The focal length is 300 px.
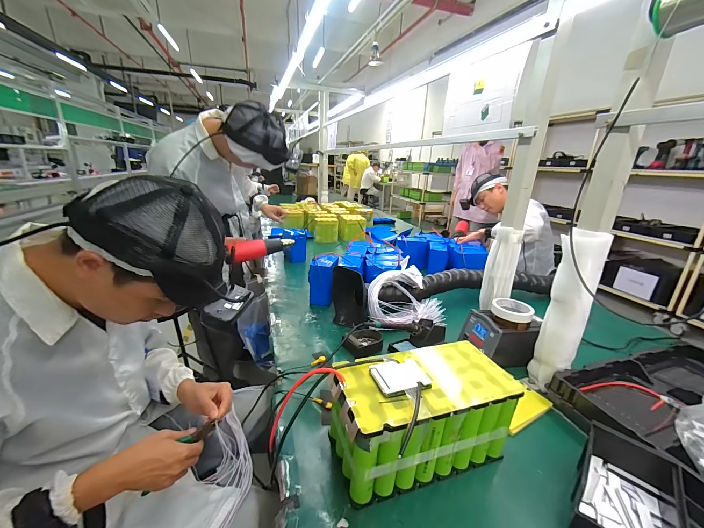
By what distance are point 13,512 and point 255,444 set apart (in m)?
0.392

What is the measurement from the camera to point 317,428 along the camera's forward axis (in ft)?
1.794

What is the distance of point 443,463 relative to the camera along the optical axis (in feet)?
1.487

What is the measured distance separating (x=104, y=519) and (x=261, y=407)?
1.004 ft

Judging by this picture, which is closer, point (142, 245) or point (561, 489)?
point (142, 245)

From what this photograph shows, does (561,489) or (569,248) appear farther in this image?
(569,248)

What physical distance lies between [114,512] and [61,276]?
1.320 feet

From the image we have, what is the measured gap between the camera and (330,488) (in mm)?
439

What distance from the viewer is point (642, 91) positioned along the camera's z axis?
48.3 cm

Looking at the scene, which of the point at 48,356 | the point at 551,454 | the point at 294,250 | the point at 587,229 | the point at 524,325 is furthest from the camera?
the point at 294,250

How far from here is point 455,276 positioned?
3.447ft

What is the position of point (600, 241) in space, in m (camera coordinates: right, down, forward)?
(0.463, -0.042, 0.556)

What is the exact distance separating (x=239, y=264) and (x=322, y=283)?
63.6cm

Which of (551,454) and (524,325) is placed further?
(524,325)

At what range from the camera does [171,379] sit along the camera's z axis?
25.43 inches

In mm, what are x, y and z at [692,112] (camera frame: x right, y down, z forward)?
(489, -217, 428)

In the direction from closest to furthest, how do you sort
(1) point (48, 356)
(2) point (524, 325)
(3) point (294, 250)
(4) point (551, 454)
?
(1) point (48, 356) → (4) point (551, 454) → (2) point (524, 325) → (3) point (294, 250)

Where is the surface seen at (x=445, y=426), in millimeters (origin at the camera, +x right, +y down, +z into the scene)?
(133, 231, 425)

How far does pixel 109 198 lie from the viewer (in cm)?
39.5

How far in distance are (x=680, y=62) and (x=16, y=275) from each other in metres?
1.028

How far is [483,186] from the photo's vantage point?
164.4 cm

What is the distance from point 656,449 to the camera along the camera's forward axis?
1.505ft

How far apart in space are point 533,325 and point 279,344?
2.052 feet
